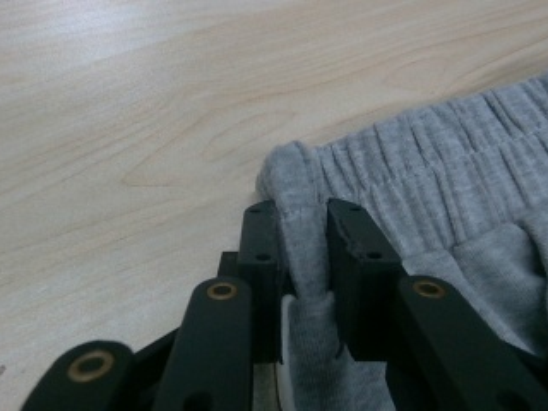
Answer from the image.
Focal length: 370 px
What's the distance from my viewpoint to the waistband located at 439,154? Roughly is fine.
Roughly 115 mm from the viewpoint.
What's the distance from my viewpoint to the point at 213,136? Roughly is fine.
Roughly 132 mm from the viewpoint.
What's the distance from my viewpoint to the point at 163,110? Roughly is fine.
Roughly 133 mm from the viewpoint.
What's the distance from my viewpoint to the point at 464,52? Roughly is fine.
Roughly 160 mm from the viewpoint.
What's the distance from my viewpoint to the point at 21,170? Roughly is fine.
Roughly 119 mm from the viewpoint.
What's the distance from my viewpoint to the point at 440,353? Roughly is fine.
Roughly 54 mm from the viewpoint.
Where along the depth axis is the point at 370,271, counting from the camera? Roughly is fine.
It's roughly 72 mm from the lens.
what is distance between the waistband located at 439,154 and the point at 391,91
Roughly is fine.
Estimated: 44 mm.
